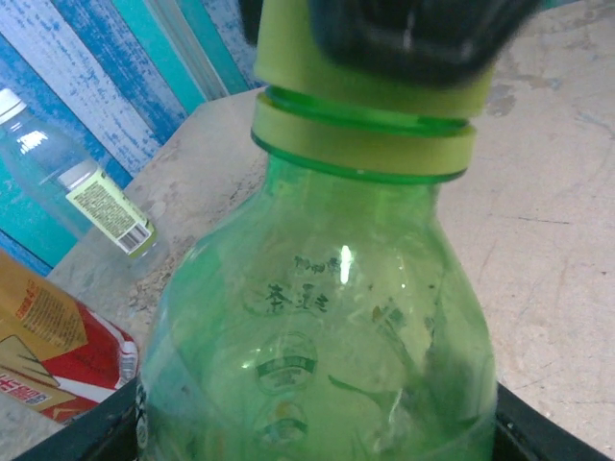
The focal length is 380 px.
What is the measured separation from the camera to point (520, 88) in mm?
372

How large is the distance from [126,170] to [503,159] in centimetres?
56.1

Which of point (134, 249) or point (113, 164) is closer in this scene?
point (134, 249)

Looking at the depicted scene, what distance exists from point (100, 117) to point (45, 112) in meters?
0.079

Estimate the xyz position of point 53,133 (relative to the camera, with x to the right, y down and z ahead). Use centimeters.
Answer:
(-22.0, -8.4, 31.8)

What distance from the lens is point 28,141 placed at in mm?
303

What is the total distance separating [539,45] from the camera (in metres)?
0.415

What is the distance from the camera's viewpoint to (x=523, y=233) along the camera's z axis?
0.839 feet

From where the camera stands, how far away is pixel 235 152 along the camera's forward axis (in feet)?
1.732

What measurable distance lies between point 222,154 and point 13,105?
271 mm

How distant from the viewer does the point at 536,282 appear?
0.749 feet

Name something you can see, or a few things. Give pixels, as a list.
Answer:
- translucent green plastic bottle (327, 337)

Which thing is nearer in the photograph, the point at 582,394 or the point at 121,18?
the point at 582,394

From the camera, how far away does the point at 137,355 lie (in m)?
0.316

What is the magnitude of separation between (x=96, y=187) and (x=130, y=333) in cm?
13.7

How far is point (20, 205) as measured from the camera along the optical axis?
1.598ft

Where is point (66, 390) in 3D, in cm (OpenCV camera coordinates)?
(-16.7, 11.0, 25.6)

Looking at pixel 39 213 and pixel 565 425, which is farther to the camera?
pixel 39 213
